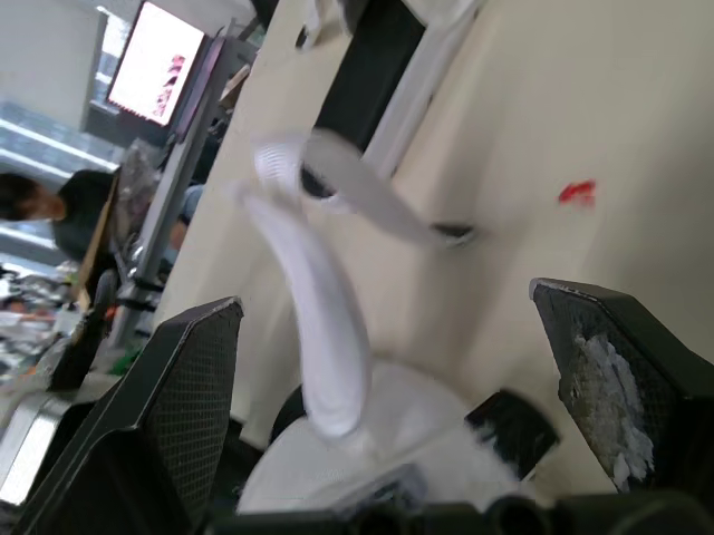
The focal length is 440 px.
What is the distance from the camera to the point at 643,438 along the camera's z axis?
0.065 m

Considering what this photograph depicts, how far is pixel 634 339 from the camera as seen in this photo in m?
0.066

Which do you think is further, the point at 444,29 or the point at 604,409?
the point at 444,29

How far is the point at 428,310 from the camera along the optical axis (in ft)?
0.586

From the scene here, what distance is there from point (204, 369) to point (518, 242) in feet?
0.390

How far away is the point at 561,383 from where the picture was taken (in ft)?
0.291

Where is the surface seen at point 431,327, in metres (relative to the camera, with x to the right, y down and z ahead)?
(0.030, 0.021, 0.174)

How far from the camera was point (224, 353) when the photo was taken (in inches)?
3.50

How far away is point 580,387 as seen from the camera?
3.19 inches

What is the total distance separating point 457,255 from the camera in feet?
0.581

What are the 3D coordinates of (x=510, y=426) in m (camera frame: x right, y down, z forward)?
(0.040, 0.040, 0.114)

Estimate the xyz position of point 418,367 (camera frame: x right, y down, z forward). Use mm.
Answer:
(24, 37, 173)

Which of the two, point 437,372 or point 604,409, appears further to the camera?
point 437,372

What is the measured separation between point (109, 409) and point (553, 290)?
0.273 feet

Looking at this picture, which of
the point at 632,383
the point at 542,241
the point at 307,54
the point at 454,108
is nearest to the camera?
the point at 632,383

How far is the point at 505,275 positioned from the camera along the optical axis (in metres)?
0.155

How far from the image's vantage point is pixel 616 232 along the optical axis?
129 millimetres

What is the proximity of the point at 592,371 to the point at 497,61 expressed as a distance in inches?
6.89

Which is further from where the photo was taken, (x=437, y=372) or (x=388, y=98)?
(x=388, y=98)

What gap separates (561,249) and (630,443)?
0.281 ft

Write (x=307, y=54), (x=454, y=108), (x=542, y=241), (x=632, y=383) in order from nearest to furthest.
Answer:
(x=632, y=383) < (x=542, y=241) < (x=454, y=108) < (x=307, y=54)

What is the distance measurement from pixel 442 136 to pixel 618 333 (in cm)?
16.5
